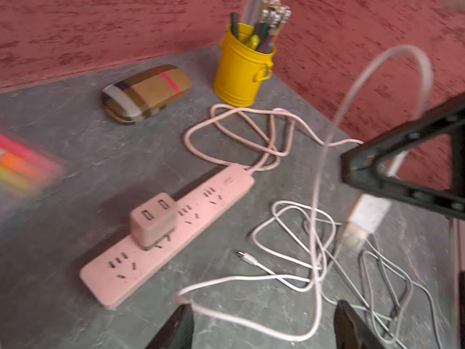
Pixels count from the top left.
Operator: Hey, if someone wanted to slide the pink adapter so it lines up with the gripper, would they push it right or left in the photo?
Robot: Right.
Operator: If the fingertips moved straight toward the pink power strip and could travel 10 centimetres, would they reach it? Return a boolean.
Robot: False
